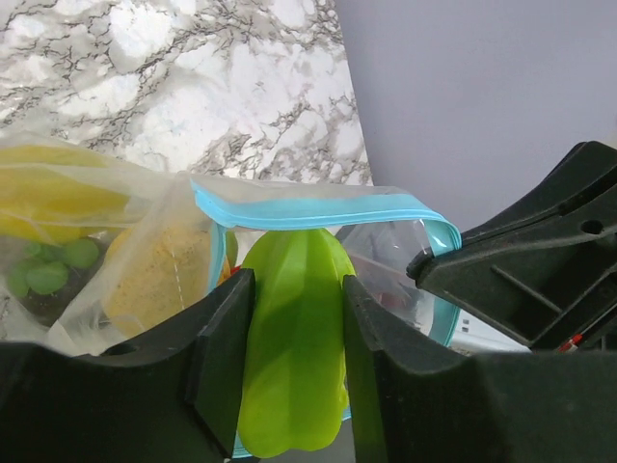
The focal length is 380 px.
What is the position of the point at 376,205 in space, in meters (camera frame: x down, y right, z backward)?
(-0.011, 0.024, -0.140)

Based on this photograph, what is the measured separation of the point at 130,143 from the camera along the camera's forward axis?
1.055 feet

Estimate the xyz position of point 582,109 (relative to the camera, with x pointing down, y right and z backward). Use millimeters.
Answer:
(-186, 398, -547)

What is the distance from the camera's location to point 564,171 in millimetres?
188

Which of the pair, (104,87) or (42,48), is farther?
(104,87)

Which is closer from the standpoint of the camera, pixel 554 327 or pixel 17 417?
pixel 17 417

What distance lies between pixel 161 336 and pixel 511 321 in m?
0.17

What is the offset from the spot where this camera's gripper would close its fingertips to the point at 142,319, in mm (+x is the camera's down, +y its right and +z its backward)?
(22, -77, -36)

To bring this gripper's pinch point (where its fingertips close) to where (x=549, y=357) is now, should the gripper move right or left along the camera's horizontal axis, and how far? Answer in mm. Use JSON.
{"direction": "right", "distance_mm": 28}

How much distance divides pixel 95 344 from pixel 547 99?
0.65 metres

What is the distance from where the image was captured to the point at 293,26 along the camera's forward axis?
1.676ft

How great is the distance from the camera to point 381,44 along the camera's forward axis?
2.069 ft

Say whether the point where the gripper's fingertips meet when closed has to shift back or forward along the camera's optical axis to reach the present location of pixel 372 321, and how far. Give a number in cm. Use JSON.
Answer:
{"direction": "back", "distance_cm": 5.5}

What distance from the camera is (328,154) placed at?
1.963 ft

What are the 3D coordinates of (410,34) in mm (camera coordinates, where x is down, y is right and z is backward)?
(-324, 159, -602)

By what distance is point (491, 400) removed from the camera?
0.03 m

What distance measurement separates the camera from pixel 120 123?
0.31m

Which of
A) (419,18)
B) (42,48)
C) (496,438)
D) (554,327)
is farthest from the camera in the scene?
(419,18)

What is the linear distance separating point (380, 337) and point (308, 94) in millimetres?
515

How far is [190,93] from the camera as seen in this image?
371 millimetres

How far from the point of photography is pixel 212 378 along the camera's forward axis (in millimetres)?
87

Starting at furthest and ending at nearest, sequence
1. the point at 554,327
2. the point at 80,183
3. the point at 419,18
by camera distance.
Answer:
the point at 419,18 > the point at 80,183 > the point at 554,327

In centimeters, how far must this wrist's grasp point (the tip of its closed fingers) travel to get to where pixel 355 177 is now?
55.2

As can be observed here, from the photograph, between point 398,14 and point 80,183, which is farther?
point 398,14

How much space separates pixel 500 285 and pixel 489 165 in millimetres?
545

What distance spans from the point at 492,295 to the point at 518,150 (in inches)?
21.10
